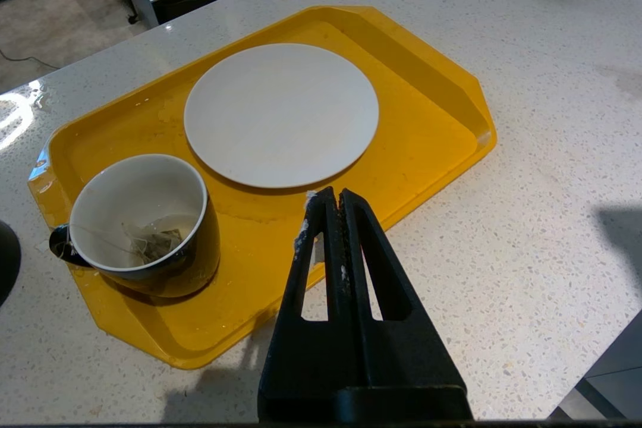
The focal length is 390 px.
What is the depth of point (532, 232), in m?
0.353
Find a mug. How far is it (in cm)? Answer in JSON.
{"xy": [148, 189], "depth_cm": 29.7}
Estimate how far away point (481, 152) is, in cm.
38.4
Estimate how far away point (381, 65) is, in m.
0.467
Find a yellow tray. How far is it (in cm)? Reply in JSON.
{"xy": [436, 134], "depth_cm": 41.1}
